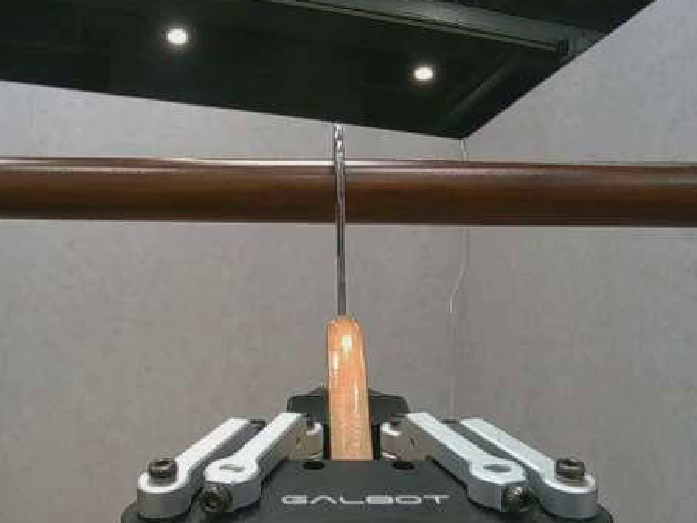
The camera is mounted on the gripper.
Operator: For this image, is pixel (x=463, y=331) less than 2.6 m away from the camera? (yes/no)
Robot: yes
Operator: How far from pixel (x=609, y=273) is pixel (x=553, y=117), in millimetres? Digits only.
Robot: 323
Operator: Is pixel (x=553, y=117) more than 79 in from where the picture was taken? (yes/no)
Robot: no
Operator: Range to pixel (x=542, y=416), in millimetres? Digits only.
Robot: 963
